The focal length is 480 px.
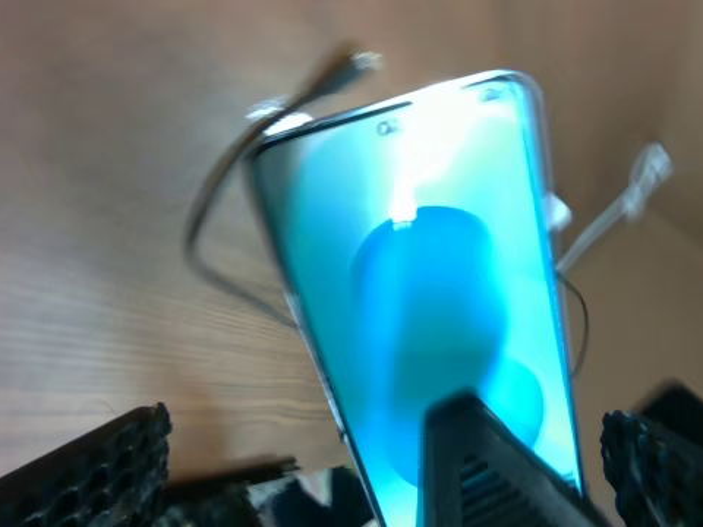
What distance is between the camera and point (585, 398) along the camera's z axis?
0.865 m

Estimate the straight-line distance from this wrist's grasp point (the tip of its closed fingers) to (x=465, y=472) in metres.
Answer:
0.051

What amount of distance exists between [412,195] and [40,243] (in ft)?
0.662

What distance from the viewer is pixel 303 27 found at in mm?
237

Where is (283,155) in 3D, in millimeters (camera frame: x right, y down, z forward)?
(-15, -25, 111)

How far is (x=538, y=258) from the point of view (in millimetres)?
124

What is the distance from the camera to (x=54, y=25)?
18.1 centimetres

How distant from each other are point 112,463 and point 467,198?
9.2 centimetres

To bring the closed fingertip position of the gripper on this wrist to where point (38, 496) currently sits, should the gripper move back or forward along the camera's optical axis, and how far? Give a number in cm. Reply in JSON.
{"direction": "back", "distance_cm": 2.8}

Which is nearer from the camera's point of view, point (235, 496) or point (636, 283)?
point (235, 496)

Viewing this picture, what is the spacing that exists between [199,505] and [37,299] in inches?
14.17

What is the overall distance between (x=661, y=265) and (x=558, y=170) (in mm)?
480

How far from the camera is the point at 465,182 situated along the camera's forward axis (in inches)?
4.57

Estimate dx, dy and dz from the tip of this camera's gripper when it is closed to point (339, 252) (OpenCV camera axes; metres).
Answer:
(-0.011, -0.037, 0.028)

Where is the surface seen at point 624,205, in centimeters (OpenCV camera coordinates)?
(52.1, -11.1, 85.8)

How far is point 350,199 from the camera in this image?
11.7 centimetres

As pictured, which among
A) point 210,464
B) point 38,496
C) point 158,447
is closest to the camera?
point 38,496

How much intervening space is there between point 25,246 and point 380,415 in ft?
0.635

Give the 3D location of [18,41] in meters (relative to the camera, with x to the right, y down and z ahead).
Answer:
(-0.118, -0.079, 0.179)

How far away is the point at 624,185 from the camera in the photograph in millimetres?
780

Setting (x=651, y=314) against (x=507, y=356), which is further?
(x=651, y=314)

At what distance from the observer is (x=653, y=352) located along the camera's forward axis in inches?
32.75

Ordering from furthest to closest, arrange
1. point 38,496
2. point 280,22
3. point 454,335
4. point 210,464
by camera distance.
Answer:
point 210,464 > point 280,22 > point 454,335 > point 38,496

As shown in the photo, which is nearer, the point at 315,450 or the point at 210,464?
the point at 210,464

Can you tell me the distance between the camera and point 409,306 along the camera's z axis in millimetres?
127

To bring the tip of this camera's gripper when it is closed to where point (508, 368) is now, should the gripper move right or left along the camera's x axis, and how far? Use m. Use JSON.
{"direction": "right", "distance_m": 0.038}

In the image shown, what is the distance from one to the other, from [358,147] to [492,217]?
0.039 meters
